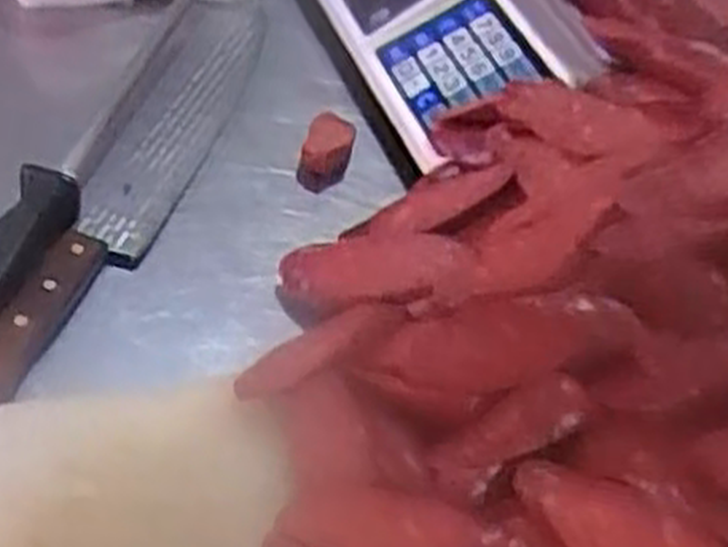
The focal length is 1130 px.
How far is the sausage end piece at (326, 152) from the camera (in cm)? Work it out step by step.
Opposite edges: (337, 114), (311, 192)
True size ~ 5.1 cm
Size in pixels = sqrt((337 - 311)**2 + (192 - 114)**2) = 82 px
Distance from the camera = focal length * true size / size in pixels = 1130 * 5.1 / 82 = 70.3 cm
